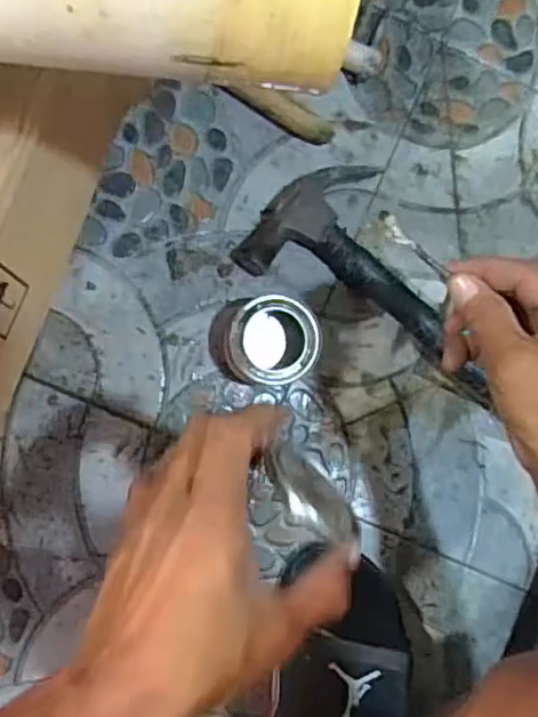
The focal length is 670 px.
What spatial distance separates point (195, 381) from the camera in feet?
1.81

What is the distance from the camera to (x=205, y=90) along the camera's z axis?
0.57m

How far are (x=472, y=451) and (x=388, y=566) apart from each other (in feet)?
0.41

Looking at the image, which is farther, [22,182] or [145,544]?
[145,544]

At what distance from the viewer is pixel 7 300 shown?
10.19 inches

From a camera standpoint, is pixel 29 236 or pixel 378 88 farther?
pixel 378 88

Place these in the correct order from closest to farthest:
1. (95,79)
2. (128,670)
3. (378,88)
(128,670)
(95,79)
(378,88)

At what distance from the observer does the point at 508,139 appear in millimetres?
615

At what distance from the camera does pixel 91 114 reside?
0.919 feet

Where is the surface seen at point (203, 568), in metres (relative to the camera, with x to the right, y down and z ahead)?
(-0.026, 0.084, 0.260)

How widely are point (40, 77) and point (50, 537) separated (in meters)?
0.38

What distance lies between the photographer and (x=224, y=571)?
0.26 metres

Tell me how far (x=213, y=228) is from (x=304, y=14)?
0.40m

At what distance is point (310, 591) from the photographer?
288 mm

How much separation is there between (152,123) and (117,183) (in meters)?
0.06

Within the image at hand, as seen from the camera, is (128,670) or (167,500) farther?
(167,500)

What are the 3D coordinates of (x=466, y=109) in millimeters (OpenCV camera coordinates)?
(169, -213, 612)

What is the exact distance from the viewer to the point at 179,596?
25.8cm

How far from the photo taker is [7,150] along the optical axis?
0.24 meters

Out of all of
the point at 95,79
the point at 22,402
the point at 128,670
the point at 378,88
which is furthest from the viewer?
the point at 378,88

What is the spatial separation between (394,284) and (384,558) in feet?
0.75

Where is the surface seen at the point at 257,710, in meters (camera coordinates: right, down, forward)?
(-0.010, 0.294, 0.538)

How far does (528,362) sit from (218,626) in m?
0.21
